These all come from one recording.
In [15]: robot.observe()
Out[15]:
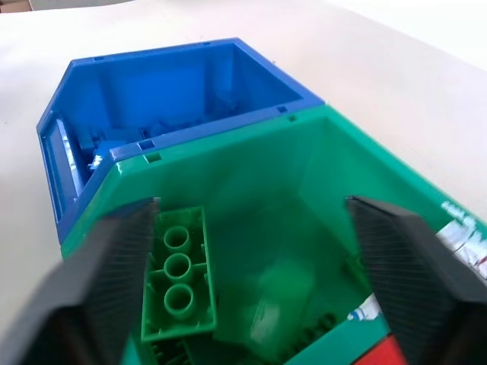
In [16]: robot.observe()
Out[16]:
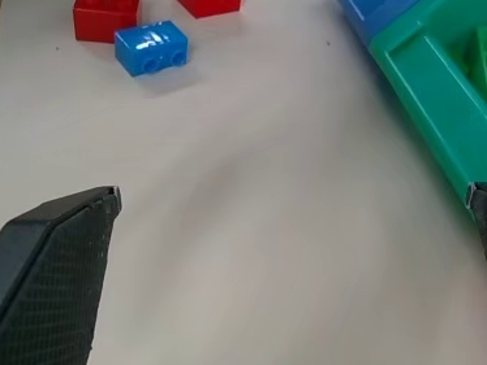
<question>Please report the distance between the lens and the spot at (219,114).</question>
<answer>Approximately 25.3 centimetres</answer>
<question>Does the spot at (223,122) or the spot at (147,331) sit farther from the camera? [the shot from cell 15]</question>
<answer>The spot at (223,122)</answer>
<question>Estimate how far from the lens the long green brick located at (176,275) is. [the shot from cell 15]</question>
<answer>Approximately 15.4 centimetres</answer>
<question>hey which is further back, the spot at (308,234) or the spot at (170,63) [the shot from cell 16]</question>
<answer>The spot at (170,63)</answer>
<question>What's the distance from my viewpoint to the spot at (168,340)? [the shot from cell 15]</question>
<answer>Approximately 13.6 centimetres</answer>
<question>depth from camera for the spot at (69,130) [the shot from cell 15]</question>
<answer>Approximately 22.1 centimetres</answer>
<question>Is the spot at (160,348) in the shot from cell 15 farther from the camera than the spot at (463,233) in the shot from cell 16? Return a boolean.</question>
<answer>False</answer>
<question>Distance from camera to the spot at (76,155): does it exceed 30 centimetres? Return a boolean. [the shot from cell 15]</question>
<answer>False</answer>
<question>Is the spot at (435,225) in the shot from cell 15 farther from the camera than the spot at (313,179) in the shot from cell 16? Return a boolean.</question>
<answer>False</answer>
